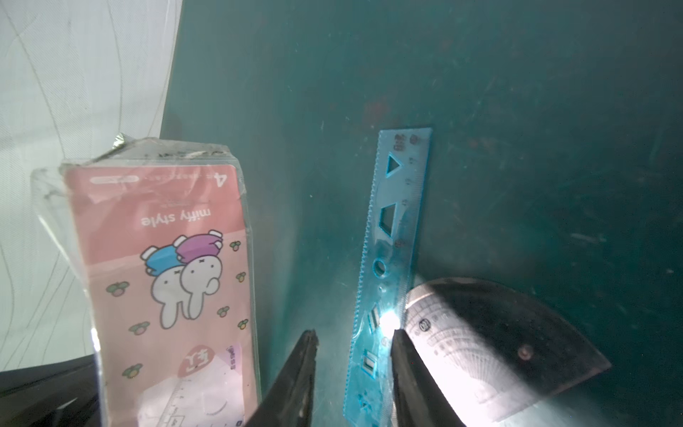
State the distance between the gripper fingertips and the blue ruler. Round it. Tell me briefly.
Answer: The fingertips are 0.05 m from the blue ruler.
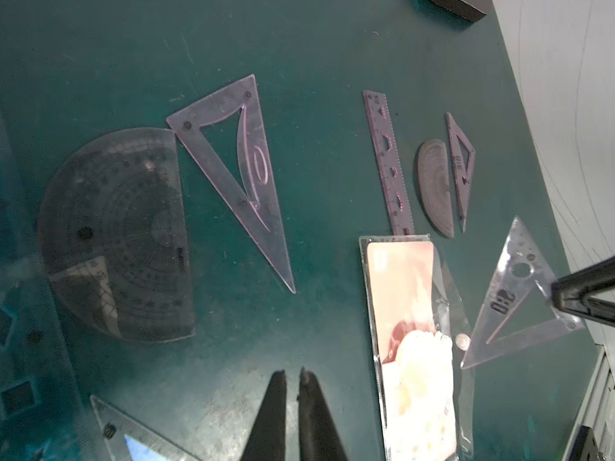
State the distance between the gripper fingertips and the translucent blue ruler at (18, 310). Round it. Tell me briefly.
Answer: The fingertips are 0.10 m from the translucent blue ruler at (18, 310).
